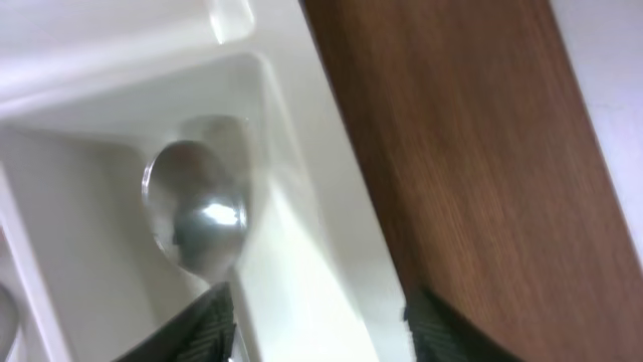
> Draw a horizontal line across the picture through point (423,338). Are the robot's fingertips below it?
No.
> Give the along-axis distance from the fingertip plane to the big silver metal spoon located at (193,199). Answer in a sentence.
The axial distance from the jaws to the big silver metal spoon located at (193,199) is 6.2 cm.
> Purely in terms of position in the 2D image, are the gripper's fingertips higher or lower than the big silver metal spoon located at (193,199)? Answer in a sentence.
In the 2D image, the gripper's fingertips appear lower than the big silver metal spoon located at (193,199).
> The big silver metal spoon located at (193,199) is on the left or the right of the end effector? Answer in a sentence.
For alignment with the big silver metal spoon located at (193,199), the direction of travel is left.
